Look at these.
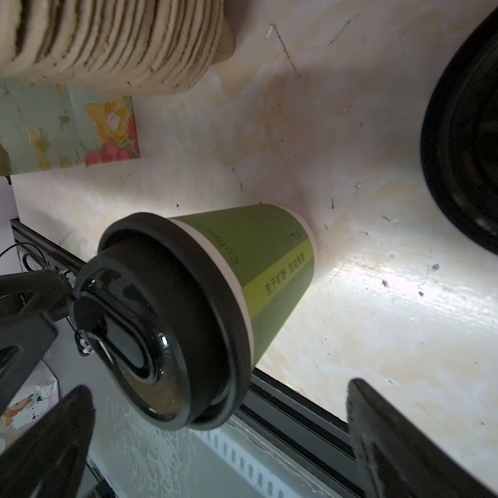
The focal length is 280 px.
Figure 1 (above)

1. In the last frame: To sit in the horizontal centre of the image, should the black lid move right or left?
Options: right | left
right
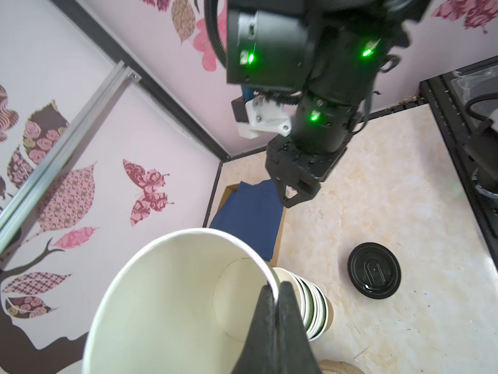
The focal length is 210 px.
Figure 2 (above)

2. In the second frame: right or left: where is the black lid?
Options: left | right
right
